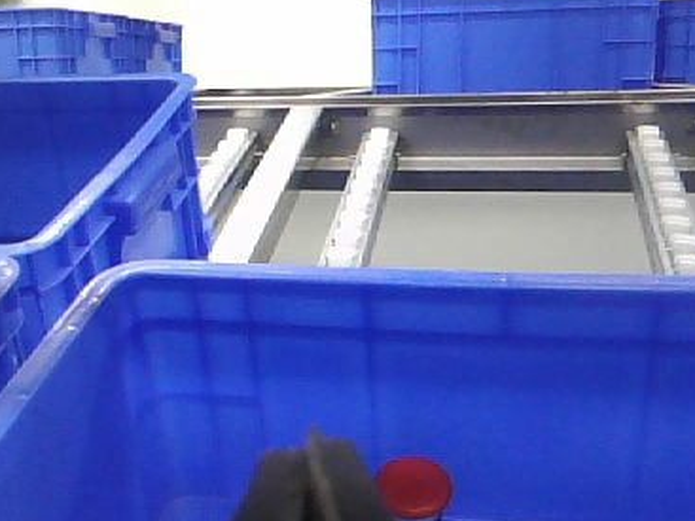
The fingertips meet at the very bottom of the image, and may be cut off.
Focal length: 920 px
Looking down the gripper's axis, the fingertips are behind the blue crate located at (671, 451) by 30.5 cm.
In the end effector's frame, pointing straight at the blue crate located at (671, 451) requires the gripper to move down.
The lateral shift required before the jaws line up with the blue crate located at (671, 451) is 19.0 cm to the right.
